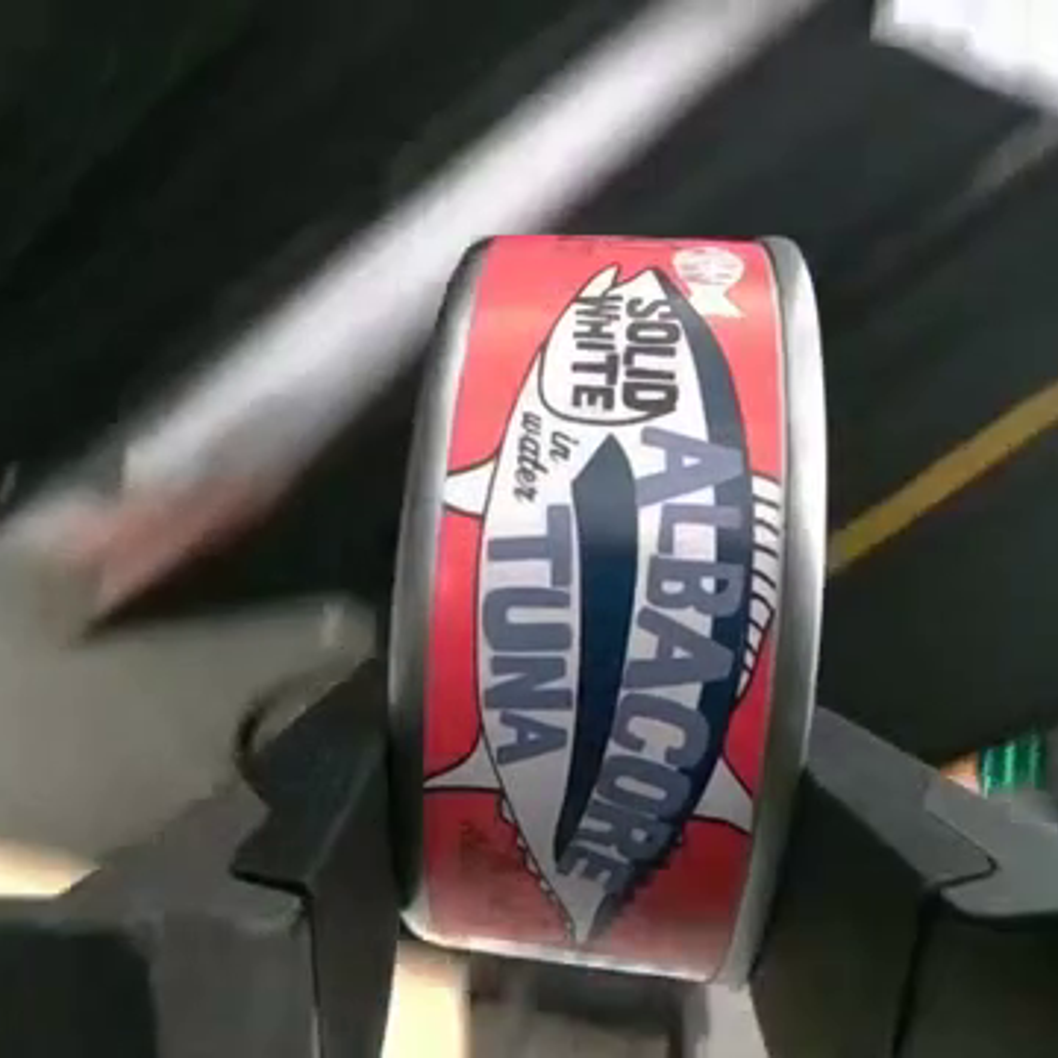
1. Is the blue-and-red labelled round metal tin at (612, 530) small enough across to fit a 6 cm opening?
Yes
2. Quick one: depth of the blue-and-red labelled round metal tin at (612, 530) in cm?
7.5
3. Measure the blue-and-red labelled round metal tin at (612, 530) for me, longest side. I need it in cm.
6.8
